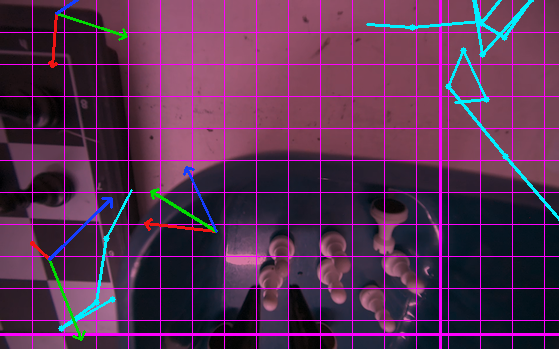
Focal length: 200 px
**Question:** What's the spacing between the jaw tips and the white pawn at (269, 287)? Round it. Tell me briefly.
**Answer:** 2 cm from the fingertips.

